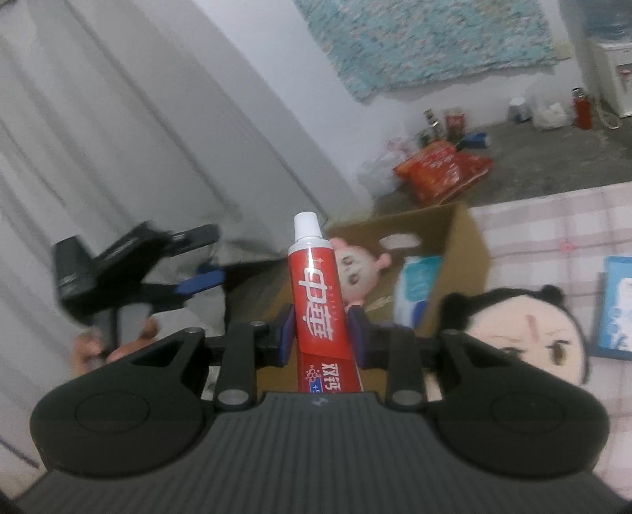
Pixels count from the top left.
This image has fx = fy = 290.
camera distance the open cardboard box located at (462, 245) minus the black-haired plush doll located at (525, 336):
12.7 cm
camera distance the point at (308, 201) minus the point at (558, 258):
139.0 cm
camera distance the point at (530, 67) minus the point at (392, 240):
46.9 cm
camera distance the checked cloth located at (553, 222) minus the point at (384, 458):
30.3 cm
further back: the point at (391, 50) or the point at (554, 357):
The point at (391, 50)
the open cardboard box located at (462, 245) to the checked cloth located at (553, 222) dist:
18.2 cm
